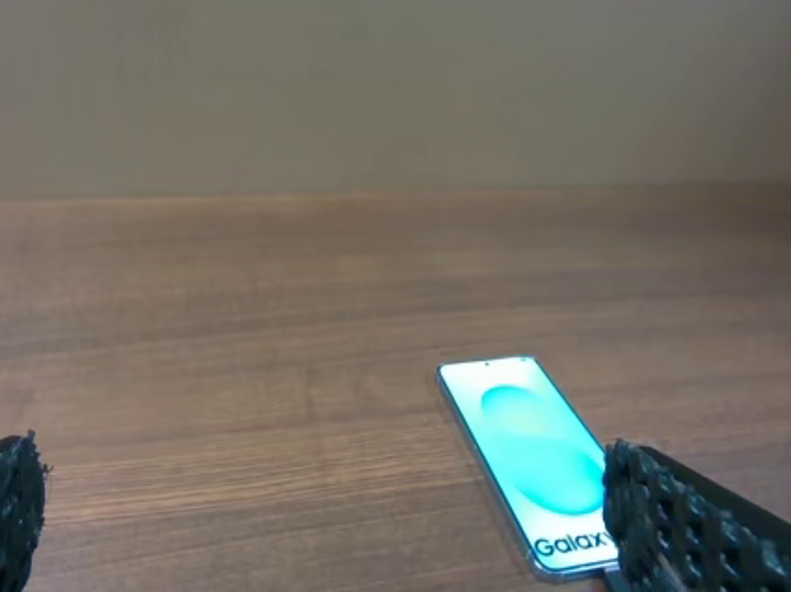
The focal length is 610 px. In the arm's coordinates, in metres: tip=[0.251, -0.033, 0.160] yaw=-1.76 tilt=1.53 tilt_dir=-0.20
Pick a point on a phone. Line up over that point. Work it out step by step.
Phone: at (540, 449)
Spot straight below the gripper: below the image
Offset right in the image ≈ 0.123 m
Offset up in the image ≈ 0.171 m
Image right, in the arm's axes = (cos(yaw), sin(yaw)) = (cos(-1.76), sin(-1.76)) = (-0.188, -0.982)
Image up, in the arm's axes = (-sin(yaw), cos(yaw)) = (0.982, -0.188)
Move = offset right * image right + offset up * image up = 0.123 * (-0.188, -0.982) + 0.171 * (0.982, -0.188) = (0.145, -0.153) m
Goal = tip + move = (0.251, -0.033) + (0.145, -0.153) = (0.396, -0.186) m
Length of the move = sqrt(0.145^2 + (-0.153)^2) = 0.211 m
Lined up before moving (within 0.02 m)? 0.211 >= 0.02, so no
